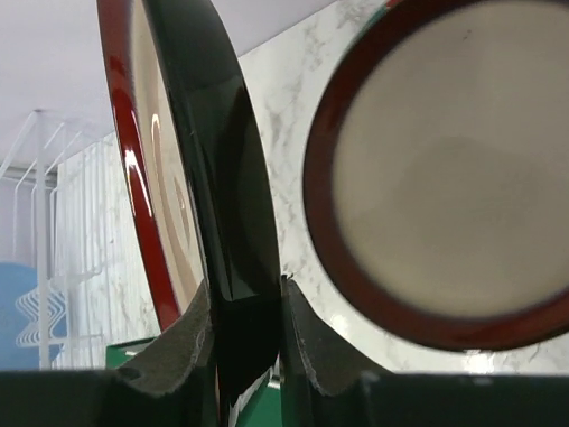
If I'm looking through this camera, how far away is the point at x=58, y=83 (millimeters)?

487

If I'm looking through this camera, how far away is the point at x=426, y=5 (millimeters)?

260

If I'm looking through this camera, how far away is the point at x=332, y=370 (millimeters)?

74

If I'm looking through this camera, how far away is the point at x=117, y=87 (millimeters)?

229

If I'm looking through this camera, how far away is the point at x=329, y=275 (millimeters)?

284

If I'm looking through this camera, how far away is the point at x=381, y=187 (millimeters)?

278

